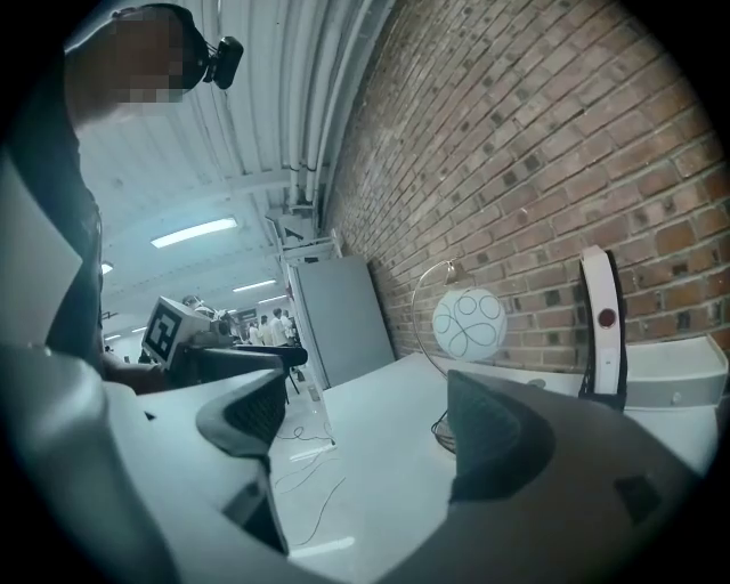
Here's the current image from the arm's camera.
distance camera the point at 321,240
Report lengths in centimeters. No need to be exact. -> 175 centimeters
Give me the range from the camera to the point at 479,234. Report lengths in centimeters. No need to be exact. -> 50 centimeters
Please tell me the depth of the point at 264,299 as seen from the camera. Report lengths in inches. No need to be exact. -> 132 inches
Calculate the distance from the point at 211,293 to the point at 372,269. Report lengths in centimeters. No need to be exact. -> 390 centimeters
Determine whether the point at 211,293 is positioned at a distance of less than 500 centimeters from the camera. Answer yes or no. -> yes
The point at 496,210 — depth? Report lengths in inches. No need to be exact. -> 16 inches
